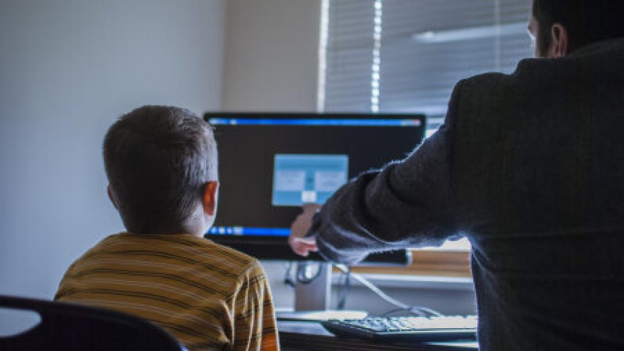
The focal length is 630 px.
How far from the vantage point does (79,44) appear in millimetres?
1599

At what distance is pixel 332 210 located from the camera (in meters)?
1.11

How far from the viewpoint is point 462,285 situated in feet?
6.00

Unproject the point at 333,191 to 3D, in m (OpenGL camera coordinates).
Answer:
(0.05, -0.04, -1.60)

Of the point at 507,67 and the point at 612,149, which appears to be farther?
the point at 507,67

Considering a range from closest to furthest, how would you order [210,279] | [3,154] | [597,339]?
[597,339]
[210,279]
[3,154]

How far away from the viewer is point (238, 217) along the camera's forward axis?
65.2 inches

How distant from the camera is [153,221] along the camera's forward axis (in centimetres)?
102

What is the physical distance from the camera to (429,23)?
7.14 feet

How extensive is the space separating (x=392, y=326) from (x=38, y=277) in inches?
33.5

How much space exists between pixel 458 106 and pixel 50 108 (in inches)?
41.1

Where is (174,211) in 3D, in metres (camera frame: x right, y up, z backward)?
(-0.23, -0.06, -1.02)

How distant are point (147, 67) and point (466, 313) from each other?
1180 mm

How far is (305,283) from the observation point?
1.62 meters

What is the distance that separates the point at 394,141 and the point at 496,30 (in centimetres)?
73

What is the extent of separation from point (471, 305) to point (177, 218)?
109cm

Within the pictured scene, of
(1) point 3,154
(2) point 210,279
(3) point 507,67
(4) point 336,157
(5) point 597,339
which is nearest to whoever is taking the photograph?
(5) point 597,339

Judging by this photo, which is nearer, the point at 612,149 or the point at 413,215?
the point at 612,149

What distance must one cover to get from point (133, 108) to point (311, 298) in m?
0.74

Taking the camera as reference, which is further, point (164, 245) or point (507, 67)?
point (507, 67)

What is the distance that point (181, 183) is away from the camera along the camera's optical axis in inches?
40.6

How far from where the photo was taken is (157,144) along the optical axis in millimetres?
1011

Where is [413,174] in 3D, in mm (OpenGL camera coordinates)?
(147, 2, -912)
